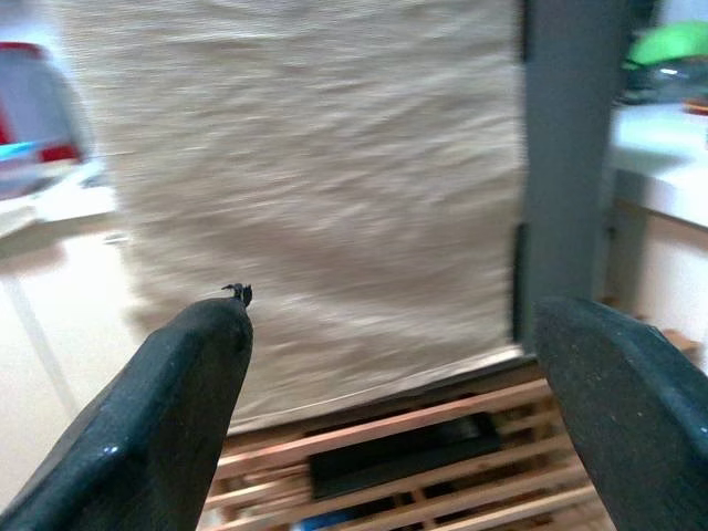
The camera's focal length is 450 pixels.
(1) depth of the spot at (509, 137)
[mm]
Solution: I'd estimate 323 millimeters.
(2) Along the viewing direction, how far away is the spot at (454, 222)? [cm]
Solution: 34.4 centimeters from the camera.
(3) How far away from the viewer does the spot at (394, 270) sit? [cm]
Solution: Its depth is about 35.5 centimeters.
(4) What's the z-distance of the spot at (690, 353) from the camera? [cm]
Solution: Around 45.9 centimeters.
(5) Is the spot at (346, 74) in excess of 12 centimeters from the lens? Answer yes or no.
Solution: Yes.
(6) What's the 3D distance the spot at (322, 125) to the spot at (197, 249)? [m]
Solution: Approximately 0.125 meters.
